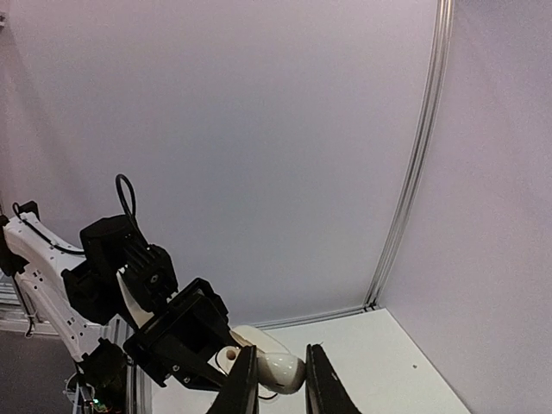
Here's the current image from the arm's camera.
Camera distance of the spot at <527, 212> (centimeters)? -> About 43.3 centimeters
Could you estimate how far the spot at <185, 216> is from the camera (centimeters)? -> About 61.3 centimeters
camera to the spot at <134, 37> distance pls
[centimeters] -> About 42.9 centimeters
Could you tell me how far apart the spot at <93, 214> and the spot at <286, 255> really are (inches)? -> About 18.6 inches
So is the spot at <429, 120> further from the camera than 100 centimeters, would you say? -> No
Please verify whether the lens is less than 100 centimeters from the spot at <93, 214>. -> Yes
